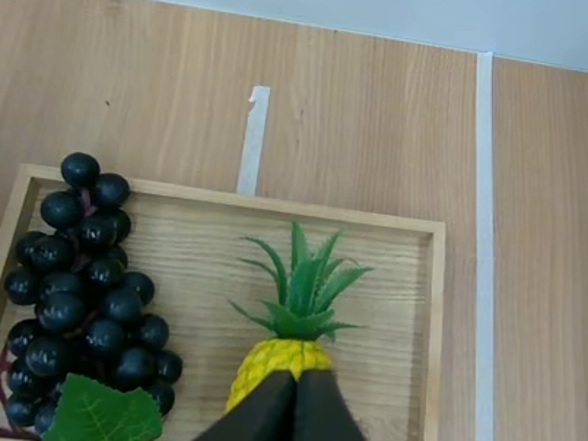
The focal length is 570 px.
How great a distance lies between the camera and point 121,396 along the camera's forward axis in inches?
11.19

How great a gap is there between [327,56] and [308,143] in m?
0.074

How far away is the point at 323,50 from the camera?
424 mm

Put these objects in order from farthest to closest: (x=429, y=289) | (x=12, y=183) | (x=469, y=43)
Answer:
(x=469, y=43) > (x=12, y=183) > (x=429, y=289)

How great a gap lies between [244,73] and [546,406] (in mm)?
307

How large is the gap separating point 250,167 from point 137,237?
0.282 ft

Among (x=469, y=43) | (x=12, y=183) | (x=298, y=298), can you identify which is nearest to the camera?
(x=298, y=298)

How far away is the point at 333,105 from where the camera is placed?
409 mm

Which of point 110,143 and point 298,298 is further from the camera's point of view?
point 110,143

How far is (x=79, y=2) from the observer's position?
1.407 feet

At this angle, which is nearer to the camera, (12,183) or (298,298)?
(298,298)

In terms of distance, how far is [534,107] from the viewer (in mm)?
415

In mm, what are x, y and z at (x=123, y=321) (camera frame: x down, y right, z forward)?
(53, -88, 307)

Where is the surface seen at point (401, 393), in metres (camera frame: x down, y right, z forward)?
(0.105, 0.065, 0.335)

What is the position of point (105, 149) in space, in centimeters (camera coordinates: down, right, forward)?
(-4.6, -12.2, 39.1)

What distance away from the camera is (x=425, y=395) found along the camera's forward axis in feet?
1.053

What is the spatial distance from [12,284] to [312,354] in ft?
0.530

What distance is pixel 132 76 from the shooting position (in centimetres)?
41.0

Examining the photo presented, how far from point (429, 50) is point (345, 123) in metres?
0.094

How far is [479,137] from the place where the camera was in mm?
405

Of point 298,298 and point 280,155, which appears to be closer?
point 298,298

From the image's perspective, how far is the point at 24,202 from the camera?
1.152 ft

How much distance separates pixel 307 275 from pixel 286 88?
0.170 m
